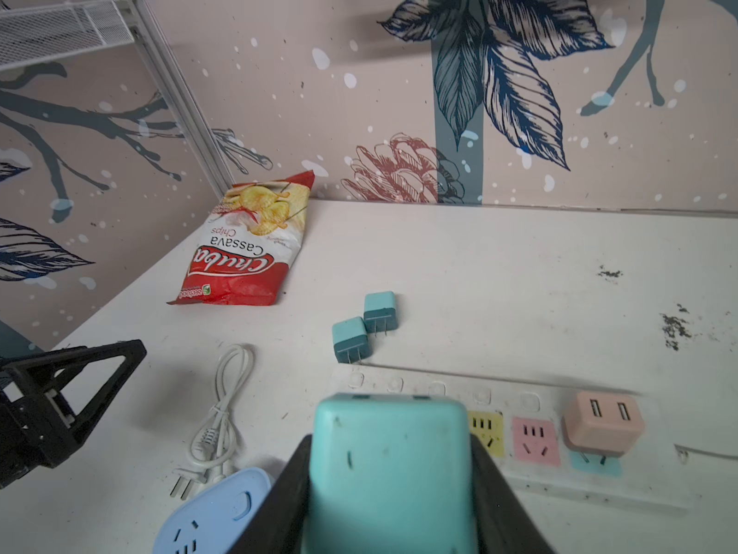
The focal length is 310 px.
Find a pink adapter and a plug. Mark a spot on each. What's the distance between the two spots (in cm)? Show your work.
Pink adapter: pixel (603, 421), depth ≈ 21.7 cm
Plug: pixel (388, 460), depth ≈ 7.4 cm
Gap in the image plane ≈ 15.9 cm
Depth gap = 21.7 - 7.4 = 14.3 cm
Distance = √(gap in the image plane² + depth gap²) = √(15.9² + 14.3²) = 21.4 cm
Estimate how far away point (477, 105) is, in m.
0.517
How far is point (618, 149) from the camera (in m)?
0.484
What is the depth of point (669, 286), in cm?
38.0
